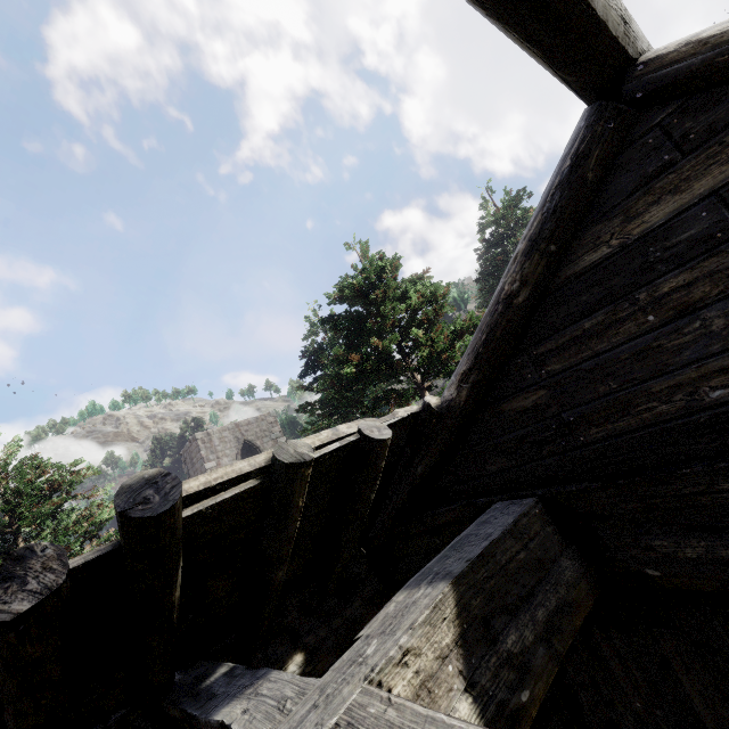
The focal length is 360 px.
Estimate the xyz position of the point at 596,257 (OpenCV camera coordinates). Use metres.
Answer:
(1.74, -0.80, 2.74)

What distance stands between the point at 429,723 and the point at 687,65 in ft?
11.9

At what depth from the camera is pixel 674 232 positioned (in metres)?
2.40

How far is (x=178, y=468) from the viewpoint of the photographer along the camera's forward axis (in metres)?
56.2

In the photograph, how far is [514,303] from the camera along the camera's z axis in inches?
120

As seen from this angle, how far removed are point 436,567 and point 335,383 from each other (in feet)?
26.6

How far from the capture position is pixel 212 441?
961 inches

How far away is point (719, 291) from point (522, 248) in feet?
4.15

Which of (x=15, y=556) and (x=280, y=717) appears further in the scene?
(x=280, y=717)

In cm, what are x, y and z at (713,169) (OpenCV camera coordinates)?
(215, -120, 225)

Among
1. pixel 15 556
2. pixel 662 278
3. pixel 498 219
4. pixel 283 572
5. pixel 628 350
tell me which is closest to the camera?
pixel 15 556

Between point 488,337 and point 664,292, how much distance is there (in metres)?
1.23

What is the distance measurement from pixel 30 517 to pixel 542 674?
1268 cm

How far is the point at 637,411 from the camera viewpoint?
2629 millimetres

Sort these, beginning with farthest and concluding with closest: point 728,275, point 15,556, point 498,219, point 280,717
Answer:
point 498,219 > point 728,275 > point 280,717 > point 15,556

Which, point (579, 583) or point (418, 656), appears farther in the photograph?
point (579, 583)

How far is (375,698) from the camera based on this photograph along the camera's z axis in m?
1.44

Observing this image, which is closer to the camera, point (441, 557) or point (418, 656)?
point (418, 656)

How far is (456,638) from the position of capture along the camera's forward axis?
1.95m

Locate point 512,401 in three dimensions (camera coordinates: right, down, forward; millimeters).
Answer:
(1337, 336, 3305)

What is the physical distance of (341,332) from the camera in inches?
427

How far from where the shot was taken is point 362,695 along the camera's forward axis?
1494mm

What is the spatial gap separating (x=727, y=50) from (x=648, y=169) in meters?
0.63
